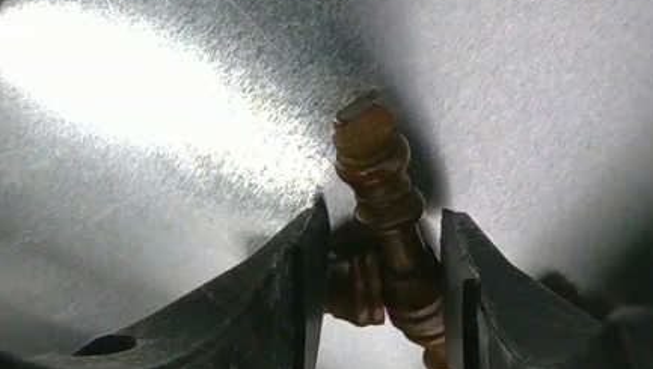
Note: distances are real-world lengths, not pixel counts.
> what is distance between the point at <646, 118> and the point at <525, 264>
Reply in plain English.
I get 5 cm.
> what is distance between the point at <652, 3> and the point at <516, 107>
Reply in plain English.
I get 4 cm.
> what is distance between the point at <276, 335> and the point at <109, 109>
Reply in plain English.
I get 6 cm.
> Which one's further back, the point at <276, 335> or the point at <652, 3>? Reply in plain English.
The point at <652, 3> is further.
